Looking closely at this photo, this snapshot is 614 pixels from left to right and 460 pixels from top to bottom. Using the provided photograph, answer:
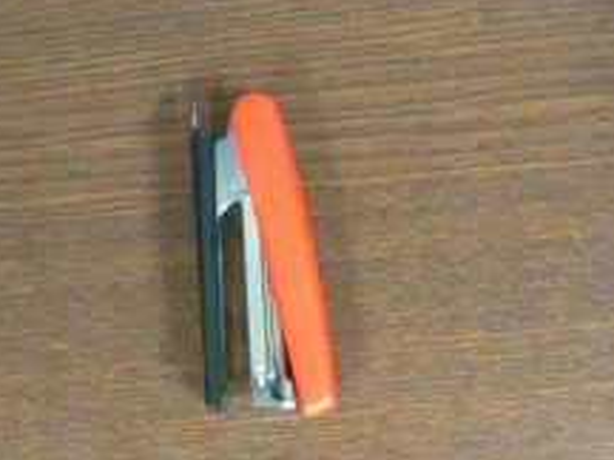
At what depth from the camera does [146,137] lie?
323 mm

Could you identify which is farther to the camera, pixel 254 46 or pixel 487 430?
pixel 254 46

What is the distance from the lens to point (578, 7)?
0.332 m

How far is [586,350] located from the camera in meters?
0.311

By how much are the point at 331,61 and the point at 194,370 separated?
117mm

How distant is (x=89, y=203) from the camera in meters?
0.319

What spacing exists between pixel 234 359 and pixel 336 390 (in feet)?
0.114

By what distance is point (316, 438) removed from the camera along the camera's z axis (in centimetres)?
30.5

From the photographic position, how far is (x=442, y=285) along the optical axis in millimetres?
314

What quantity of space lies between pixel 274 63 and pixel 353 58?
0.028 meters

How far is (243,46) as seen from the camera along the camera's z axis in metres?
0.329

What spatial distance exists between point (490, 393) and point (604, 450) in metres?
0.037

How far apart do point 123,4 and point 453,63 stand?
0.392 feet

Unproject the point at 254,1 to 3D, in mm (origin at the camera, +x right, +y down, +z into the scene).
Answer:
(-20, -83, 332)

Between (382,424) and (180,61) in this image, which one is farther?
(180,61)

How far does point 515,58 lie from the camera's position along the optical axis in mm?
328

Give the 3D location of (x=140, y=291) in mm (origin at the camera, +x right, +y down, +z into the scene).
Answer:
(-58, 21, 313)

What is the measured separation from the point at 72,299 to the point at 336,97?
0.115 meters

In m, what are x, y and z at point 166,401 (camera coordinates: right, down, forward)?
(-0.048, 0.057, 0.306)

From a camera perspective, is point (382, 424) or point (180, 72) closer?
point (382, 424)

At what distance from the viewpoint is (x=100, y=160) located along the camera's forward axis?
1.054 ft
